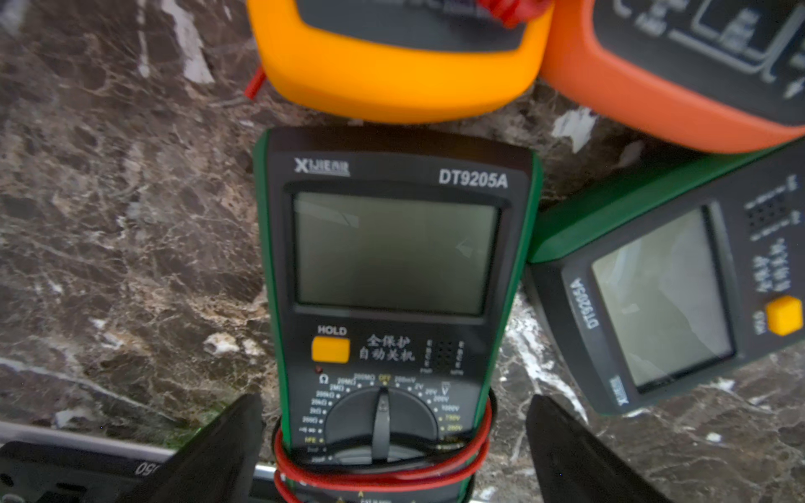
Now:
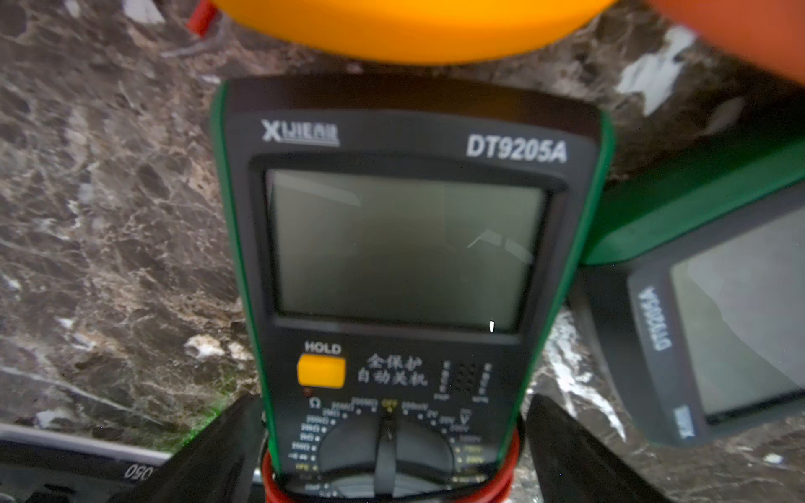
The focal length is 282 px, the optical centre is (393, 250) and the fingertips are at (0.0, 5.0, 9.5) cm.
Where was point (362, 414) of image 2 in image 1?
[362, 388]
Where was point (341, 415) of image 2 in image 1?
[345, 389]
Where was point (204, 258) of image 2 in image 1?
[228, 264]
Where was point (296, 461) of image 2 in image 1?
[305, 434]
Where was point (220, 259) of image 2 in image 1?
[242, 265]
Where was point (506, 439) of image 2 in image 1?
[479, 408]
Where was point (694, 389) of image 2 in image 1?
[622, 362]
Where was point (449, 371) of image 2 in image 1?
[431, 348]
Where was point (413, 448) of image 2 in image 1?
[404, 419]
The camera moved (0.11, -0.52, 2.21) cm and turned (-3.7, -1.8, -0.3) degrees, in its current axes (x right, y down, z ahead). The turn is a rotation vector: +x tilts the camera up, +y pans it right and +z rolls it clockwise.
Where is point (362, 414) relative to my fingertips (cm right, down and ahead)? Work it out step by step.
In image 1: (362, 388)
Lens distortion: small
Corrected for the turn = (362, 388) rotated by (3.7, 1.8, 0.3) degrees = (371, 366)
Parallax in y = 366 - 414 = -48 px
Pixels from centre = 366 - 250 = 116 px
Depth = (focal length · move down - pixels from centre · move ahead) / parallax = (282 · (-0.52) - 116 · 2.21) / (-48) = (-146.64 - 256.36) / (-48) = -403 / (-48) = 8.4 cm
Right of the camera ≈ -0.9 cm
Down from the camera ≈ 4.6 cm
Offset = (right, down, depth) - fingertips = (-0.9, 4.6, 8.4) - (0.0, 5.0, 9.5) = (-0.9, -0.4, -1.1) cm
Between the fingers? yes
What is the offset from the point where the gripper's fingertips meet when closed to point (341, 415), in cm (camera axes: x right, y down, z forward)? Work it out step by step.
In image 1: (345, 389)
Lens distortion: small
Corrected for the turn = (345, 389) rotated by (3.7, 1.8, 0.3) degrees = (355, 366)
Parallax in y = 366 - 415 = -49 px
Pixels from centre = 366 - 250 = 116 px
Depth = (focal length · move down - pixels from centre · move ahead) / parallax = (282 · (-0.52) - 116 · 2.21) / (-49) = (-146.64 - 256.36) / (-49) = -403 / (-49) = 8.2 cm
Right of the camera ≈ -1.5 cm
Down from the camera ≈ 4.5 cm
Offset = (right, down, depth) - fingertips = (-1.5, 4.5, 8.2) - (0.0, 5.0, 9.5) = (-1.5, -0.5, -1.3) cm
Between the fingers? maybe
